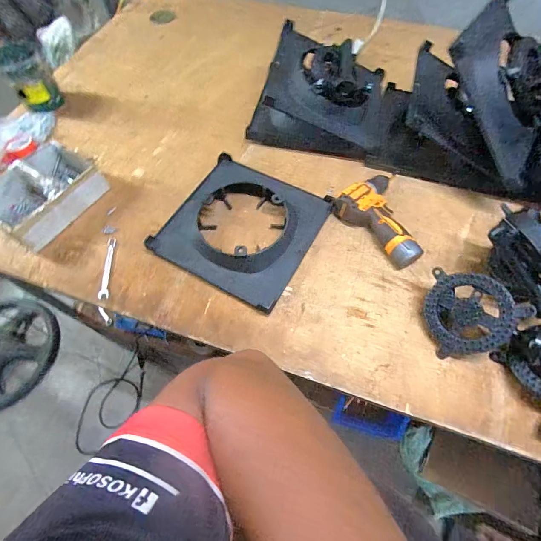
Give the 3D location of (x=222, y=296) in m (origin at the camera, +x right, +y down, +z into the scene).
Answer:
(-0.093, 0.050, 0.633)

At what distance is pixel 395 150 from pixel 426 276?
313mm

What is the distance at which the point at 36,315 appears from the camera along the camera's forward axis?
148.1 centimetres

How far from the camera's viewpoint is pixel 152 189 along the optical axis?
75.9cm

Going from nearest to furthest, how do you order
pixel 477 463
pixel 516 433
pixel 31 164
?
pixel 516 433 < pixel 31 164 < pixel 477 463

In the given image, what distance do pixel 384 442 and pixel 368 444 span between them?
0.161 ft

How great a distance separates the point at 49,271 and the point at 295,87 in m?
0.644

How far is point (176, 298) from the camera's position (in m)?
0.636

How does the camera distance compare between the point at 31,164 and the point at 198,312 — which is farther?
the point at 31,164

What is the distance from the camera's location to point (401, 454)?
1010mm

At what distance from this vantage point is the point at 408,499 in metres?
1.033

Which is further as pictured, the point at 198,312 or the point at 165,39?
the point at 165,39

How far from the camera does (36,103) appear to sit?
2.727 ft

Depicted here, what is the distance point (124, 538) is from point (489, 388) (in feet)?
1.973

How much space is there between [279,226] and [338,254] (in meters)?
0.139

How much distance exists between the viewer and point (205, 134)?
2.713ft

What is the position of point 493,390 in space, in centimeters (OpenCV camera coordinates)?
(37.8, 20.3, 55.0)

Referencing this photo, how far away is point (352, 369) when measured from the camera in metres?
0.570

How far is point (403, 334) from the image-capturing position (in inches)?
23.43

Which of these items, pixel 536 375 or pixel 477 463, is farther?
pixel 477 463

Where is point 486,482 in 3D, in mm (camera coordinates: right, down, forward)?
(664, 650, 998)

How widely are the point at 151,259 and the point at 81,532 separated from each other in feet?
1.840

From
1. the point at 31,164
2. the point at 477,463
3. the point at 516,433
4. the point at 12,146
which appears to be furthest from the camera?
the point at 477,463
